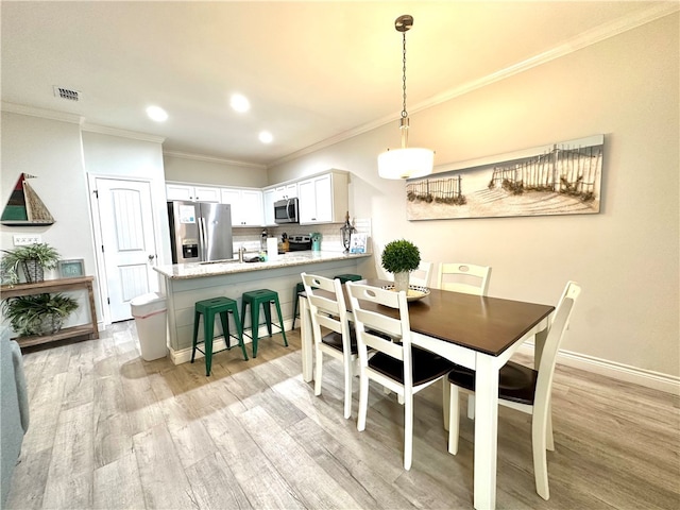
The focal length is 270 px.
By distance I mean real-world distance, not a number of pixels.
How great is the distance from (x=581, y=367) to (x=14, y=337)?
5842 mm

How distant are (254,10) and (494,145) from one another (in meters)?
2.41

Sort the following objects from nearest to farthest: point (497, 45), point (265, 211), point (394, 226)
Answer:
1. point (497, 45)
2. point (394, 226)
3. point (265, 211)

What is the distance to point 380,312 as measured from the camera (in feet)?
5.66

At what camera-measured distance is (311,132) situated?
13.7 ft

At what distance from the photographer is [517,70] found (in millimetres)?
2578

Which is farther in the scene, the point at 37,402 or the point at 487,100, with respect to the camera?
the point at 487,100

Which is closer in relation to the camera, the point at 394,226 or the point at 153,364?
the point at 153,364

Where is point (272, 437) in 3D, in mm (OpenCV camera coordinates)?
(-426, 1150, 1734)

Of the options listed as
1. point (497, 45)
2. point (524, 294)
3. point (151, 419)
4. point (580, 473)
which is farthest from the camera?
point (524, 294)

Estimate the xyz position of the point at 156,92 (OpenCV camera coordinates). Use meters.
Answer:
(-1.90, -1.68, 2.86)

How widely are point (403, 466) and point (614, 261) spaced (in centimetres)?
232

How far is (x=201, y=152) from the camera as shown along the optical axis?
5.03 meters

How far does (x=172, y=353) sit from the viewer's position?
108 inches

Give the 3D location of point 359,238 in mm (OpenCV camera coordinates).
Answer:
(298, -250, 4172)

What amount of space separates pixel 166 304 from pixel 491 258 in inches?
134

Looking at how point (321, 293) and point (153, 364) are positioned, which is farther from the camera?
point (153, 364)

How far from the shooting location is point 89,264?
11.8ft

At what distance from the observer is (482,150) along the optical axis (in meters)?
2.88

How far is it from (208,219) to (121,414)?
10.6 feet

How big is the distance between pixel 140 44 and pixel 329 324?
2568mm

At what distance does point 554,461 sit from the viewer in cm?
151

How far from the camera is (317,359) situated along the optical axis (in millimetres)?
2090
